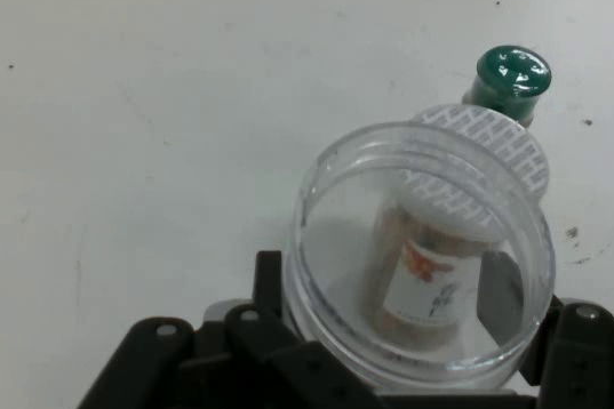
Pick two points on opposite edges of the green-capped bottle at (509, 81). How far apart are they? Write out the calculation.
True size: about 3.3 cm
Opposite edges: (477, 68), (542, 94)
Apparent size = sqrt((542 - 477)^2 + (94 - 68)^2) = 70 px
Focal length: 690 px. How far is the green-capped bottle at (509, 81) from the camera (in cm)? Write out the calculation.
Depth = focal length * true size / apparent size = 690 * 3.3 / 70 = 32.5 cm
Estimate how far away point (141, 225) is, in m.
0.40
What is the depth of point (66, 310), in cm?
36.6
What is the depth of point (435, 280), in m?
0.30
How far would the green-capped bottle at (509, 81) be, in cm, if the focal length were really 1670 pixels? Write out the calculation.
Depth = focal length * true size / apparent size = 1670 * 3.3 / 70 = 78.7 cm
